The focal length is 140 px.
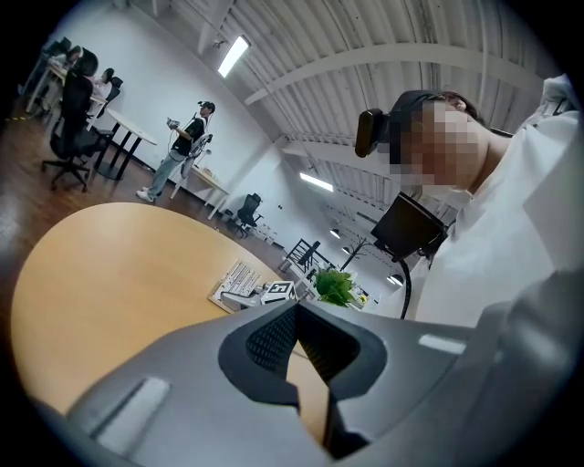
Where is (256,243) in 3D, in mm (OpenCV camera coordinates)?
(-1133, 362, 4068)

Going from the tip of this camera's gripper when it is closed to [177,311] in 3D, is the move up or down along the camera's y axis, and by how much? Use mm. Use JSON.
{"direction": "down", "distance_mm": 133}

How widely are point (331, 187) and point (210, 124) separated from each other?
3.32 m

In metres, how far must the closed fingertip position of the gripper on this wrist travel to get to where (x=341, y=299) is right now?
0.42

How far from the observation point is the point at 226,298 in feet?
1.09

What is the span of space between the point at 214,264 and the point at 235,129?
3778 mm

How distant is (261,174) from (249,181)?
40.6 cm

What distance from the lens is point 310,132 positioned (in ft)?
9.13

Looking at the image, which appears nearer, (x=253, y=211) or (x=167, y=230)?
(x=167, y=230)

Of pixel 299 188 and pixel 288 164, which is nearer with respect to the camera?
pixel 288 164

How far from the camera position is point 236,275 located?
37.4cm

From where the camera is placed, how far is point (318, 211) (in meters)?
5.45

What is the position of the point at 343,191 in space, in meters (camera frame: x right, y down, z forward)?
(1.551, -1.267, 4.117)

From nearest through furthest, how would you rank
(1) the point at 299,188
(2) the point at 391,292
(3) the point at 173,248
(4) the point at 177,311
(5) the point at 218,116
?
1. (4) the point at 177,311
2. (3) the point at 173,248
3. (5) the point at 218,116
4. (2) the point at 391,292
5. (1) the point at 299,188

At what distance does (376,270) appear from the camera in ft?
13.26

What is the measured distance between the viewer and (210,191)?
3.28 m

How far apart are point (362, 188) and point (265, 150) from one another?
9.595ft

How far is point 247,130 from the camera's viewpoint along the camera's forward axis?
3.04 meters

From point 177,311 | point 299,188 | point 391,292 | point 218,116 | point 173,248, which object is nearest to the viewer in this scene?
point 177,311

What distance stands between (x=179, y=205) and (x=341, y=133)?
3.40 meters

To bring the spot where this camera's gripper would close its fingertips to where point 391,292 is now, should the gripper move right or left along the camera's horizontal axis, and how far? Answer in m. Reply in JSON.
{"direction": "right", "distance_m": 2.986}

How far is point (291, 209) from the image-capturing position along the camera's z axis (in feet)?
17.37

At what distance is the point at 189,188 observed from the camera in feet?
9.54

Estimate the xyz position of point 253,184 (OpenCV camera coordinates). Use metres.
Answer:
(-1.206, -1.392, 3.829)

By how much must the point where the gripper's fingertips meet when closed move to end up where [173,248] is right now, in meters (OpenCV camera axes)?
(-0.430, 0.005, 0.280)

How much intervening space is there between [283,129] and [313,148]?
1213mm

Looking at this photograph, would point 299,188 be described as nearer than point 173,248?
No
